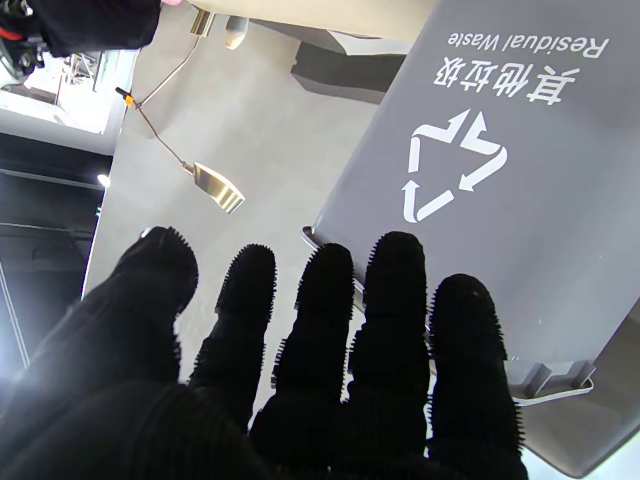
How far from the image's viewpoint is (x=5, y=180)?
13.800ft

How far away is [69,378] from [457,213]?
0.790 feet

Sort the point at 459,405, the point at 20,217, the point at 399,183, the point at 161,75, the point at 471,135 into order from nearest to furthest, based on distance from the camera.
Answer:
1. the point at 459,405
2. the point at 471,135
3. the point at 399,183
4. the point at 161,75
5. the point at 20,217

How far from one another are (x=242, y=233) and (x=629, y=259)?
68.6 centimetres

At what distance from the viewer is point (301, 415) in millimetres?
99

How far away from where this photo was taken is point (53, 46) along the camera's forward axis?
0.890ft

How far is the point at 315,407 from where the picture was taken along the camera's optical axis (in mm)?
101

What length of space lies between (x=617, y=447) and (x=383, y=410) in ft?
1.400

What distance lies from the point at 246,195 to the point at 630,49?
0.708 meters

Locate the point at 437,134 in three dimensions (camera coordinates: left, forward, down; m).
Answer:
(-0.083, 0.278, -0.076)

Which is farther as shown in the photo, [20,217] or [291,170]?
[20,217]

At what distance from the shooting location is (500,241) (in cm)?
23.3

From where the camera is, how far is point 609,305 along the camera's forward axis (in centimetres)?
25.9

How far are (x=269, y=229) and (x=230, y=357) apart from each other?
0.657 metres

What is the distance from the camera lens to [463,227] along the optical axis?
0.249 metres

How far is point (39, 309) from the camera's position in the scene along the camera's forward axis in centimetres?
319.3

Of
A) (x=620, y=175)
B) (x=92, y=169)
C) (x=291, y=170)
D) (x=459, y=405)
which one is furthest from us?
(x=92, y=169)

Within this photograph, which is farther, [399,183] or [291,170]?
[291,170]

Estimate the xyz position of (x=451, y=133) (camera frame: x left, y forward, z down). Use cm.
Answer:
(-9.0, 26.9, -7.4)

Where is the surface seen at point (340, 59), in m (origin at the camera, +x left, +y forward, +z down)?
(-0.037, 0.729, -0.353)

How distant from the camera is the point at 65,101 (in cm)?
481.2

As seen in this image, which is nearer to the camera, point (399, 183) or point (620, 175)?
point (620, 175)

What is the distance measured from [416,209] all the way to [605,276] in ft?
0.375
